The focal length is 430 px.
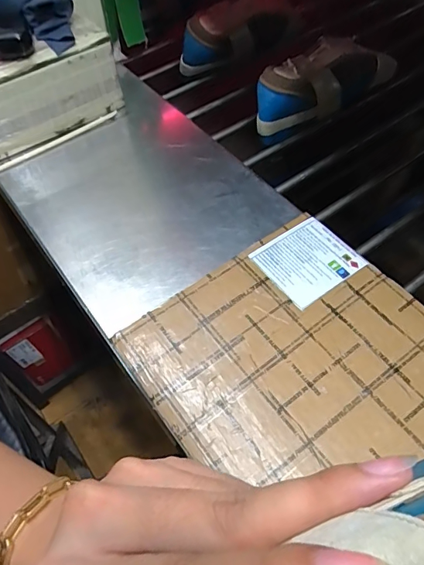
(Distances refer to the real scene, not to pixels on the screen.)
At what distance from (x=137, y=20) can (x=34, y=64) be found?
10.33 inches

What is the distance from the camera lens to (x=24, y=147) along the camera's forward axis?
0.523m

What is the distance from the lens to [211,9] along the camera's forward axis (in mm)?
639

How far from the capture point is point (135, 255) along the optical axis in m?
0.431

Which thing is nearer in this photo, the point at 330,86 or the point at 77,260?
the point at 77,260

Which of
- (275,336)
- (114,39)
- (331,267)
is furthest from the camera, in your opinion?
(114,39)

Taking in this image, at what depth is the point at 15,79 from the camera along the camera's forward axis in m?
0.472

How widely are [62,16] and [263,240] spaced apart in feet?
1.170

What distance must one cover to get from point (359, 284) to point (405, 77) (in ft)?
1.457

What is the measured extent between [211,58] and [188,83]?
5.0 cm

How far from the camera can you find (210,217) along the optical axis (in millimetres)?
460

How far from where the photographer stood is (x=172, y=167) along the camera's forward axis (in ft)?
1.669

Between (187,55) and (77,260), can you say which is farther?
(187,55)

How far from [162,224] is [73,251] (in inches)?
3.70

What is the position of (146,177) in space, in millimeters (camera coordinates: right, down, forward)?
(-76, -122, 506)

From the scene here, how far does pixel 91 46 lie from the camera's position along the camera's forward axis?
0.501 m

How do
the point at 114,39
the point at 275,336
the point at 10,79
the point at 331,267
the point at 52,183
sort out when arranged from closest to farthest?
the point at 275,336, the point at 331,267, the point at 10,79, the point at 52,183, the point at 114,39

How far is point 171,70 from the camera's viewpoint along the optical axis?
2.310 ft

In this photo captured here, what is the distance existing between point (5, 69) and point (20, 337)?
0.637 m

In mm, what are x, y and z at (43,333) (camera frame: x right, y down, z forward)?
(-386, 116, 993)

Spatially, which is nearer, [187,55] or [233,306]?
[233,306]

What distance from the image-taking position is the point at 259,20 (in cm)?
67.2

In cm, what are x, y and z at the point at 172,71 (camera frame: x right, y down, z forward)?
(-6.4, -34.4, 70.7)
